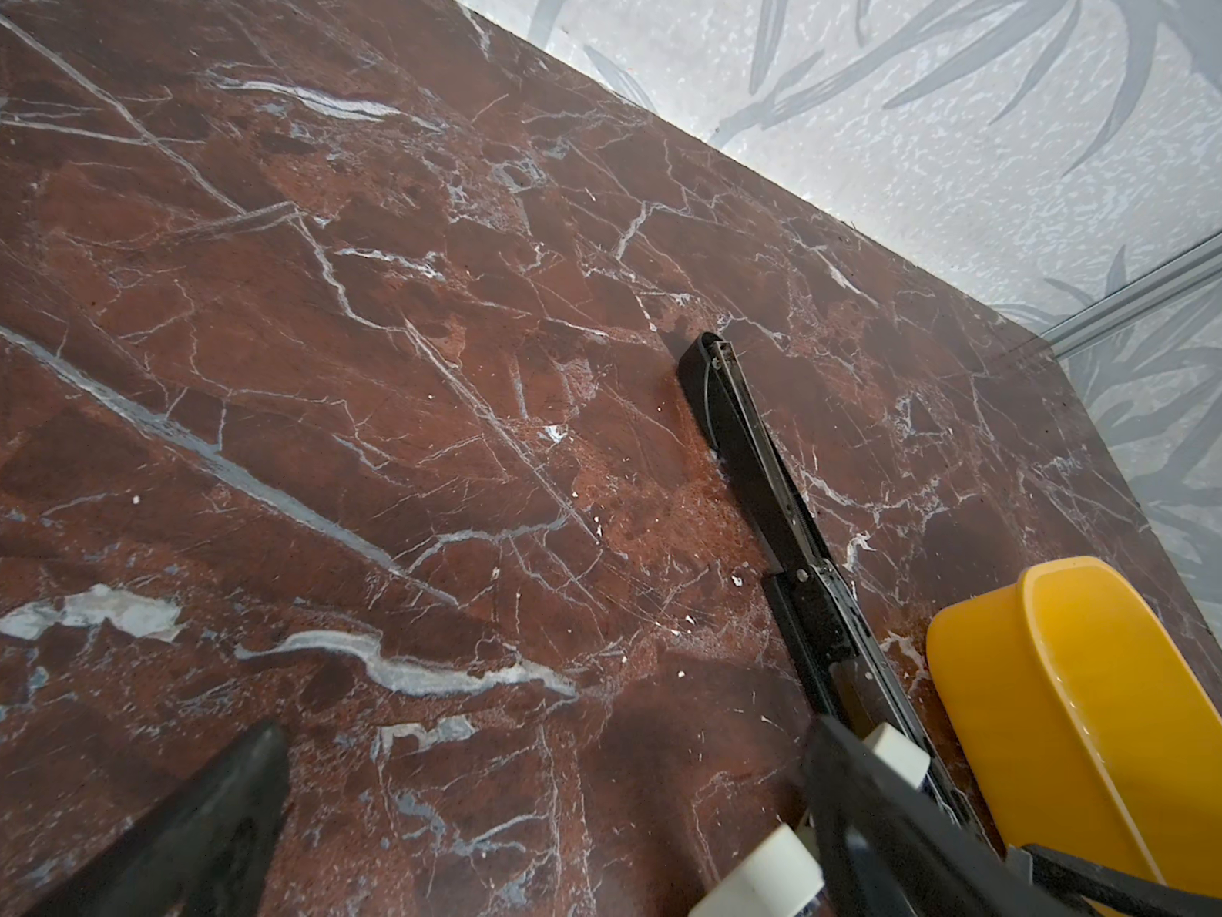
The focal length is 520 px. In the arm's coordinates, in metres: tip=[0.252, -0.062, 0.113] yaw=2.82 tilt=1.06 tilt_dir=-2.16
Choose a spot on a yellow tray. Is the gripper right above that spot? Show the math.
Yellow tray: at (1026, 700)
Going straight down, the gripper lands at: (406, 769)
Error right in the image ≈ 0.296 m
Error up in the image ≈ 0.026 m
Image right, in the arm's axes = (cos(yaw), sin(yaw)) = (cos(2.82), sin(2.82)) = (-0.949, 0.316)
Image up, in the arm's axes = (-sin(yaw), cos(yaw)) = (-0.316, -0.949)
Move = error right · image right + error up · image up = 0.296 · (-0.949, 0.316) + 0.026 · (-0.316, -0.949) = (-0.289, 0.069) m
Target = tip + move = (0.252, -0.062) + (-0.289, 0.069) = (-0.037, 0.007) m
Distance to move = √((-0.289)² + 0.069²) = 0.297 m
Lined up (within 0.02 m)? 0.297 ≥ 0.02, so no
